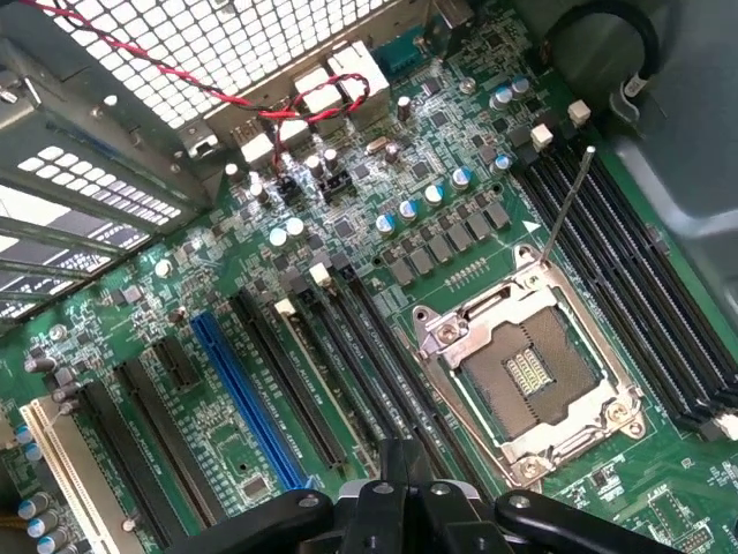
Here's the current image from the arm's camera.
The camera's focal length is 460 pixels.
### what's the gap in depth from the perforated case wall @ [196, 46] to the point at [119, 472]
roughly 52 mm

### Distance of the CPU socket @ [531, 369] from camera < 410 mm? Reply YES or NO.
YES

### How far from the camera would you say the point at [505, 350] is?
roughly 208 mm

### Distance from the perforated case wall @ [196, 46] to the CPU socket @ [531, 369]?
roughly 187 mm

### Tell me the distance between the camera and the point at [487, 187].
roughly 216 mm

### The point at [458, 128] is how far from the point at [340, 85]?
roughly 62 mm

